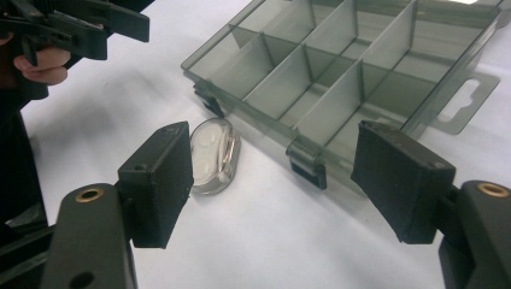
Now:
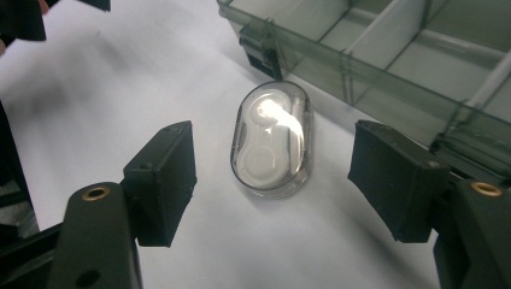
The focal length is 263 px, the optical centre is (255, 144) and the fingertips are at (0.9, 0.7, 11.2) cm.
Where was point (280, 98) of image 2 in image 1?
[216, 129]
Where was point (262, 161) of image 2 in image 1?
[199, 169]
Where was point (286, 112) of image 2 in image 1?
[218, 138]
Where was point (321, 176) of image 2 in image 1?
[239, 180]
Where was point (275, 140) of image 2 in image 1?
[210, 155]
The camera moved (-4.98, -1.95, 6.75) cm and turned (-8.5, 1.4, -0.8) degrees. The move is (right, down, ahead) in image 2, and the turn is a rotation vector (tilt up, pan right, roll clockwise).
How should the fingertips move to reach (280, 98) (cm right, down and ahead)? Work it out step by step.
In image 1: (216, 129)
Lens distortion: small
Without the rotation = (216, 129) rotated by (8.5, -1.4, 0.8) degrees = (209, 88)
Parallax in x = 209 - 280 = -71 px
Pixels from centre = 209 - 255 = -46 px
Depth = (focal length * move right - pixels from centre * move ahead) / parallax = (263 * (-4.98) - (-46) * 6.75) / (-71) = (-1309.74 - (-310.5)) / (-71) = -999.24 / (-71) = 14.1 cm
Right of the camera = (x - centre x) * depth / focal length = (280 - 255) * 14.1 / 263 = 1.3 cm
Down from the camera = (y - centre y) * depth / focal length = (98 - 144) * 14.1 / 263 = -2.5 cm
From the fingertips = (right, down, depth) - fingertips = (1.3, -2.5, 14.1) - (0.9, 0.7, 11.2) = (0.4, -3.2, 2.9) cm
Is that point where the fingertips would close? no
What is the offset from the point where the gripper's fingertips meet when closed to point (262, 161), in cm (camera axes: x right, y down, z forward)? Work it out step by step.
In image 1: (199, 169)
Lens distortion: small
Without the rotation = (199, 169) rotated by (8.5, -1.4, 0.8) degrees = (192, 129)
Parallax in x = 192 - 262 = -70 px
Pixels from centre = 192 - 255 = -63 px
Depth = (focal length * move right - pixels from centre * move ahead) / parallax = (263 * (-4.98) - (-63) * 6.75) / (-70) = (-1309.74 - (-425.25)) / (-70) = -884.49 / (-70) = 12.6 cm
Right of the camera = (x - centre x) * depth / focal length = (262 - 255) * 12.6 / 263 = 0.3 cm
Down from the camera = (y - centre y) * depth / focal length = (161 - 144) * 12.6 / 263 = 0.8 cm
From the fingertips = (right, down, depth) - fingertips = (0.3, 0.8, 12.6) - (0.9, 0.7, 11.2) = (-0.6, 0.1, 1.4) cm
Is that point where the fingertips would close? maybe
